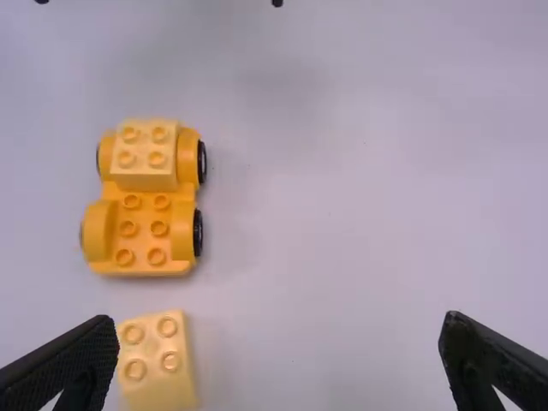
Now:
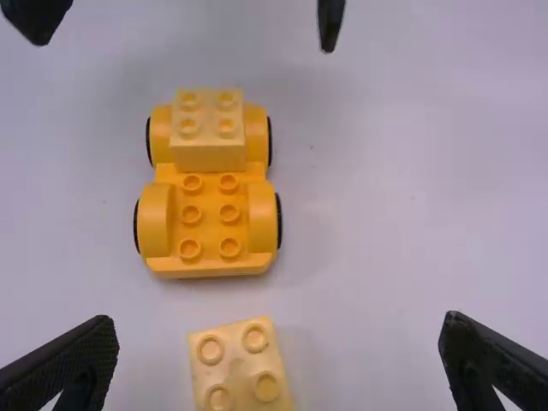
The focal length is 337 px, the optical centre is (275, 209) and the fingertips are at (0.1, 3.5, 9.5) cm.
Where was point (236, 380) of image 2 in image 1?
[149, 356]
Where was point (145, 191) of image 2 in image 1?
[88, 210]
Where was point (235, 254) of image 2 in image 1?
[159, 261]
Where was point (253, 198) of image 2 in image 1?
[175, 218]
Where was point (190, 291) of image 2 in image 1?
[128, 286]
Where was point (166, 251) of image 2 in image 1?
[104, 258]
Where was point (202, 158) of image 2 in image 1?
[138, 182]
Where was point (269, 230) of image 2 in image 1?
[186, 244]
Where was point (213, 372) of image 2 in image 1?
[133, 349]
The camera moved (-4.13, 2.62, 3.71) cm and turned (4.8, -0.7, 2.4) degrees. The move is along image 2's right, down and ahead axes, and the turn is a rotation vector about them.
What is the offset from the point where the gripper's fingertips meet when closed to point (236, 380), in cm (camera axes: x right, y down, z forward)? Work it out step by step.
In image 1: (149, 356)
Lens distortion: small
With the camera's turn undone = (149, 356) rotated by (-4.8, 0.7, -2.4) degrees = (156, 396)
Parallax in x = 156 - 236 = -80 px
Pixels from centre = 156 - 275 = -119 px
Depth = (focal length · move right - pixels from centre · move ahead) / parallax = (337 · (-4.13) - (-119) · 3.71) / (-80) = (-1391.81 - (-441.49)) / (-80) = -950.32 / (-80) = 11.9 cm
Right of the camera = (x - centre x) · depth / focal length = (236 - 275) · 11.9 / 337 = -1.4 cm
Down from the camera = (y - centre y) · depth / focal length = (380 - 209) · 11.9 / 337 = 6.0 cm
Offset = (right, down, depth) - fingertips = (-1.4, 6.0, 11.9) - (0.1, 3.5, 9.5) = (-1.5, 2.5, 2.4) cm
Would closing now pinch that exact spot? no
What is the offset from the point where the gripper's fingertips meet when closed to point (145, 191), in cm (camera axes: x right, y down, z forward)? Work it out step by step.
In image 1: (88, 210)
Lens distortion: small
With the camera's turn undone = (88, 210) rotated by (-4.8, 0.7, -2.4) degrees = (93, 246)
Parallax in y = 246 - 191 = 55 px
Pixels from centre = 246 - 209 = 37 px
Depth = (focal length · move down - pixels from centre · move ahead) / parallax = (337 · 2.62 - 37 · 3.71) / 55 = (882.94 - 137.27) / 55 = 745.67 / 55 = 13.6 cm
Right of the camera = (x - centre x) · depth / focal length = (145 - 275) · 13.6 / 337 = -5.2 cm
Down from the camera = (y - centre y) · depth / focal length = (191 - 209) · 13.6 / 337 = -0.7 cm
Offset = (right, down, depth) - fingertips = (-5.2, -0.7, 13.6) - (0.1, 3.5, 9.5) = (-5.3, -4.2, 4.1) cm
Would closing now pinch that exact spot? no
